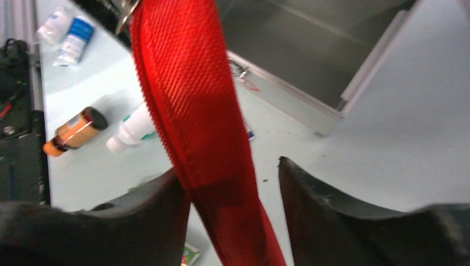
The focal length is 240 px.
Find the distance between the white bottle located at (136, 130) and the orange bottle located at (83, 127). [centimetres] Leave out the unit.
9.2

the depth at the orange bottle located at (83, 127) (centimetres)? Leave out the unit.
37.4

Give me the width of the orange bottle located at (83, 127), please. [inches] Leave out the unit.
1.7

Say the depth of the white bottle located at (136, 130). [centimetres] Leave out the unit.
35.7

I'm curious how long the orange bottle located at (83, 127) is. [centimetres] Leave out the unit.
10.6

